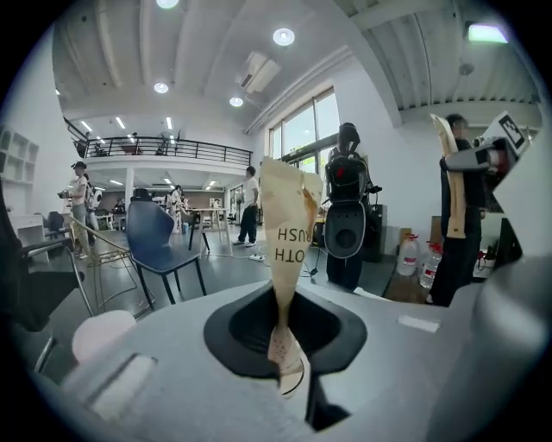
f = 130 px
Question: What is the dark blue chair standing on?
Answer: The dark blue chair is standing on the grey floor.

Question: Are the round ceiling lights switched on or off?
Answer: The round ceiling lights are switched on.

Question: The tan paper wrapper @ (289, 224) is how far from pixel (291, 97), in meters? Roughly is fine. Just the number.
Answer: 5.7

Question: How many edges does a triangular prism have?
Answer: A triangular prism has nine edges.

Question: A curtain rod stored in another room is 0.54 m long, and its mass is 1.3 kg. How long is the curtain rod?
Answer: 0.54 m

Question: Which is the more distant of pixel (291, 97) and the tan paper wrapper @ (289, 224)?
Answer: pixel (291, 97)

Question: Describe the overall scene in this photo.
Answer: A wide, fisheye view shows a bright, high-ceilinged indoor space with white walls, tall windows and a railed upper level. Several people are standing around the room among chairs and tables. In the foreground, a printed paper packet stands up from a dark holder on a pale grey surface.

